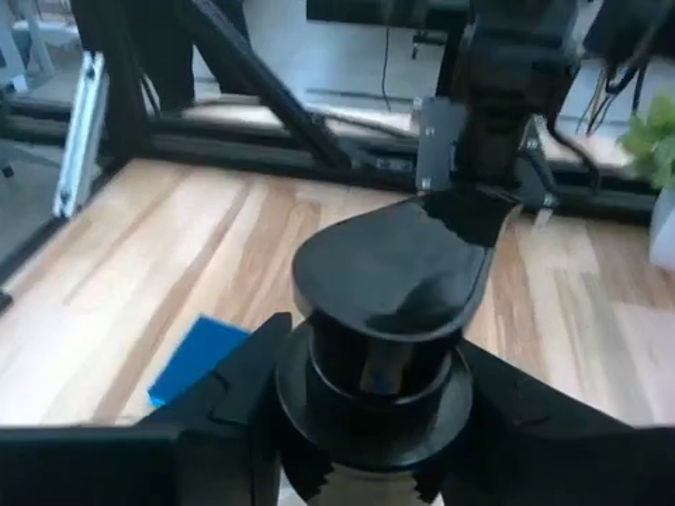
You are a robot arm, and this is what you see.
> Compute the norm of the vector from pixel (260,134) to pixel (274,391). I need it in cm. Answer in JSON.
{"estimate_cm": 44.4}
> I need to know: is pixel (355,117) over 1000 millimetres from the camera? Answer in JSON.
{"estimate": false}
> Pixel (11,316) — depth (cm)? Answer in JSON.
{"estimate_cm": 31.0}
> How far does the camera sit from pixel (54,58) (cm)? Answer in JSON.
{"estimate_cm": 189.3}
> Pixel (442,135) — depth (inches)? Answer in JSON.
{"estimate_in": 19.0}
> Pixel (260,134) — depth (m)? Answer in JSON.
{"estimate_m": 0.485}
